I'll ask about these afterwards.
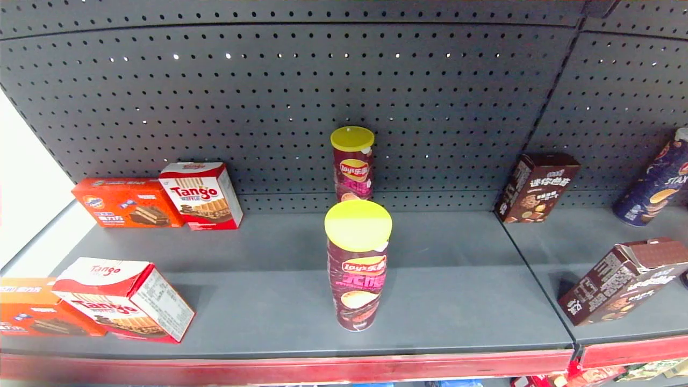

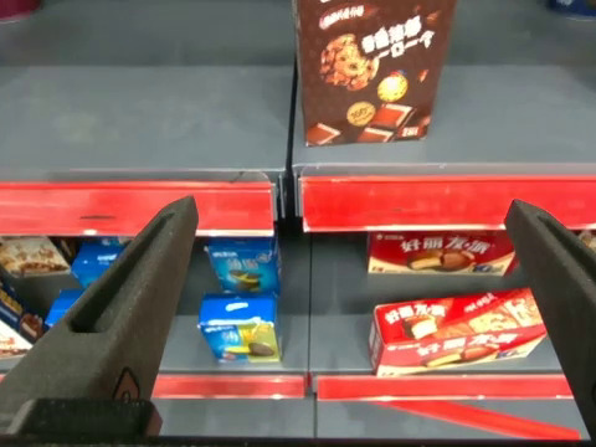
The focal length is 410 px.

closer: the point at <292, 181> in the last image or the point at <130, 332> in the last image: The point at <130, 332> in the last image.
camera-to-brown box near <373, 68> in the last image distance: 261 millimeters.
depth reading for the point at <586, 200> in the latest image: 289 millimeters.
